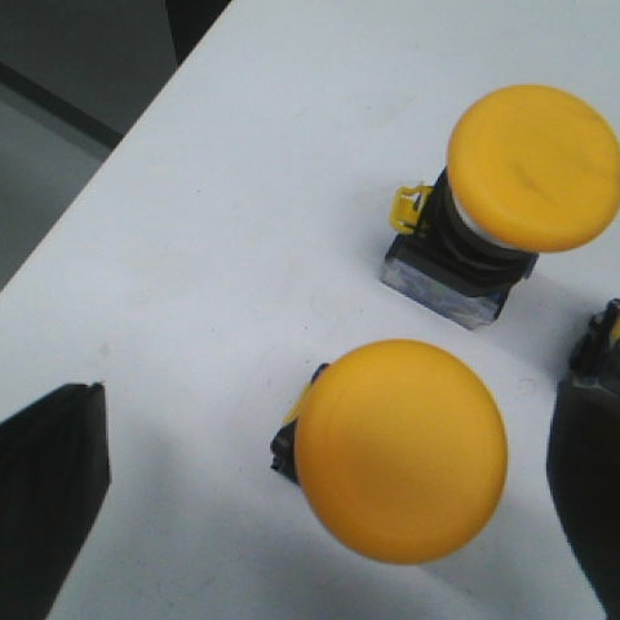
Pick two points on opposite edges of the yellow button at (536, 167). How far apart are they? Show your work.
Actual size ≈ 3.7 cm
Endpoints: (536, 85), (536, 251)
Size in the image = 251 - 85 = 166 px
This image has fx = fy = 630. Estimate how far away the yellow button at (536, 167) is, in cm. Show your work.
Depth = focal length × actual size / size in the image = 630 × 3.7 / 166 = 14.0 cm
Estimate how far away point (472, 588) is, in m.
0.176
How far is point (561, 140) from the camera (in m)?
0.135
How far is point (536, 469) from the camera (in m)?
0.188
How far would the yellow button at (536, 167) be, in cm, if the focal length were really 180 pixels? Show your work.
Depth = focal length × actual size / size in the image = 180 × 3.7 / 166 = 4.0 cm
